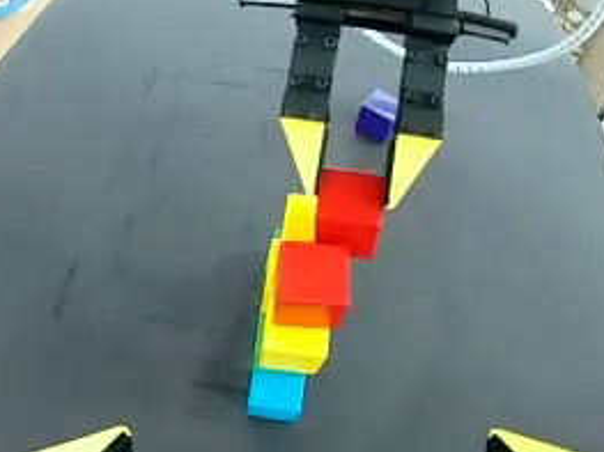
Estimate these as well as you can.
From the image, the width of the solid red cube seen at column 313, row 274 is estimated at 1.3 inches.
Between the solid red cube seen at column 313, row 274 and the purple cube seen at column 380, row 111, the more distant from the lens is the purple cube.
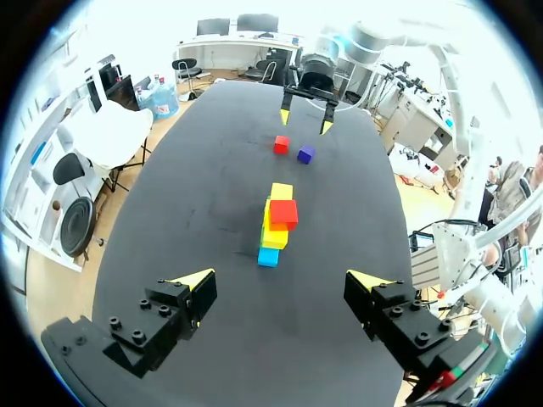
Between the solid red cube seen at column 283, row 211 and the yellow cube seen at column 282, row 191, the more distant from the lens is the yellow cube.
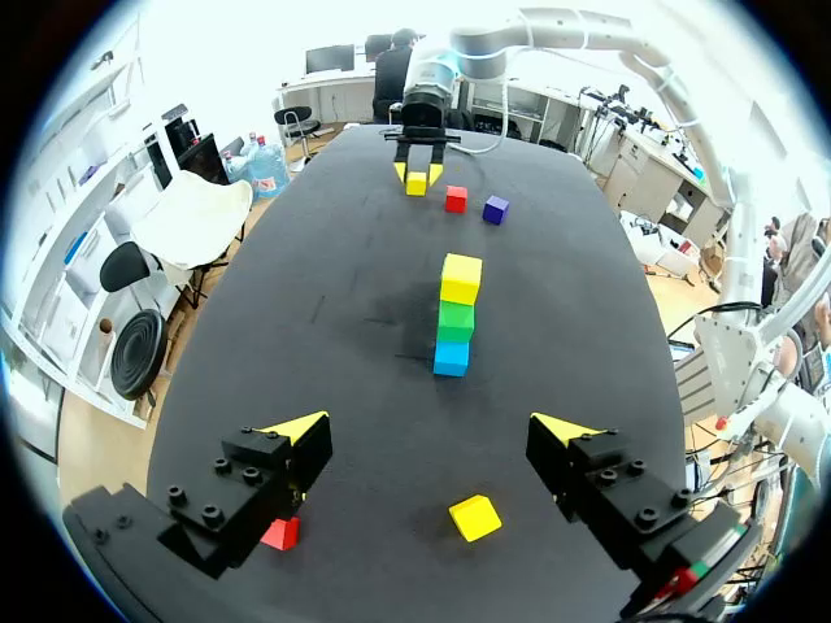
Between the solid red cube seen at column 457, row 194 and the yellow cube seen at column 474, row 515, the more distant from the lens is the solid red cube.
